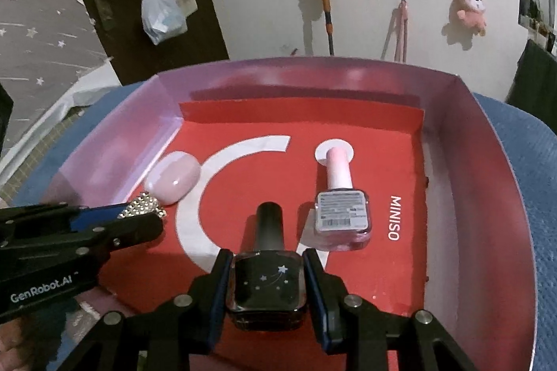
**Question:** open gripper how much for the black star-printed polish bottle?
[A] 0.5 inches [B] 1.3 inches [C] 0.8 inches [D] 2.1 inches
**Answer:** B

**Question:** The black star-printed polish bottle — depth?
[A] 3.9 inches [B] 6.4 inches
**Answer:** A

